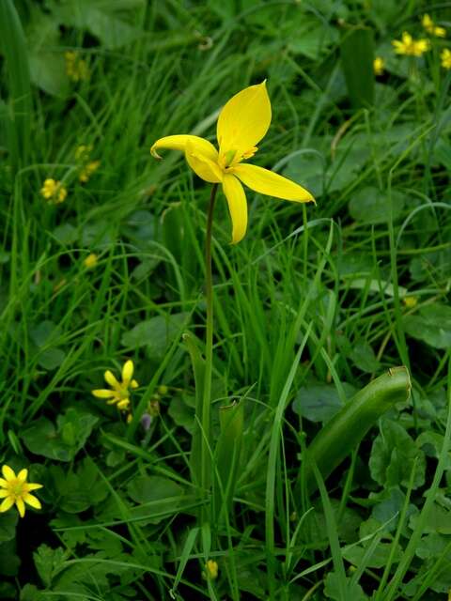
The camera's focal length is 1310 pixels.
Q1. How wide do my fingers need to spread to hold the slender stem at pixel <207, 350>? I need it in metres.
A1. 0.004 metres

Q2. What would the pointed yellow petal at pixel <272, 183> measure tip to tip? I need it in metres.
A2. 0.050 metres

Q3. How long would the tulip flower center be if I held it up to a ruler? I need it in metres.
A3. 0.024 metres

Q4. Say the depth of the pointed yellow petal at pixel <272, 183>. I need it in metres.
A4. 0.762 metres

